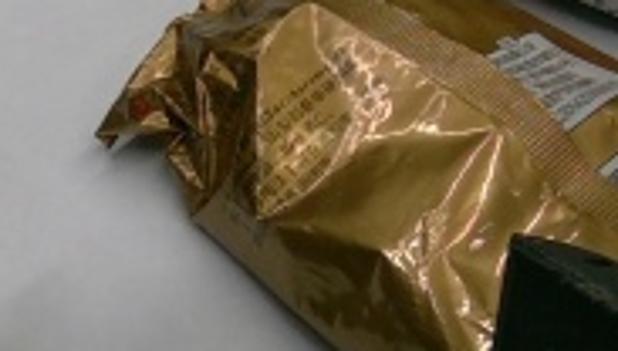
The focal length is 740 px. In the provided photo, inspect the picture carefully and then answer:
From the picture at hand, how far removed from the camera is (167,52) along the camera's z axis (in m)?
0.160

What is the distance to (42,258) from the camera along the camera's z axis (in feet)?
0.475

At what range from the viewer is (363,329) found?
12.5 cm

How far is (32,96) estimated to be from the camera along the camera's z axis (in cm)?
17.8

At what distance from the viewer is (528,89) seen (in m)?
0.141

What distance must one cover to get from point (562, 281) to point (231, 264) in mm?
76

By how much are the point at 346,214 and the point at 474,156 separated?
0.076 ft

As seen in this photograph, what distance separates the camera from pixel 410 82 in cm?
14.0

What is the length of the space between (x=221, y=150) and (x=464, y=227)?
0.049m

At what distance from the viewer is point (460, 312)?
0.387ft

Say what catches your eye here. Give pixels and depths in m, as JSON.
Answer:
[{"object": "gold packet", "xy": [393, 143], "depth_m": 0.134}]

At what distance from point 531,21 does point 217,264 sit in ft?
0.279

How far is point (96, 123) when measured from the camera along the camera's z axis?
17.2 cm

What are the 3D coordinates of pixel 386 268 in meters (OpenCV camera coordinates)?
(0.012, 0.015, 0.123)

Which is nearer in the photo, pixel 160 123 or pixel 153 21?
pixel 160 123

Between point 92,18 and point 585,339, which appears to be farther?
point 92,18

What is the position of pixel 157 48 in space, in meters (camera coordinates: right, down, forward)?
(-0.034, -0.028, 0.162)

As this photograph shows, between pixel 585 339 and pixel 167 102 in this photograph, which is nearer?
pixel 585 339
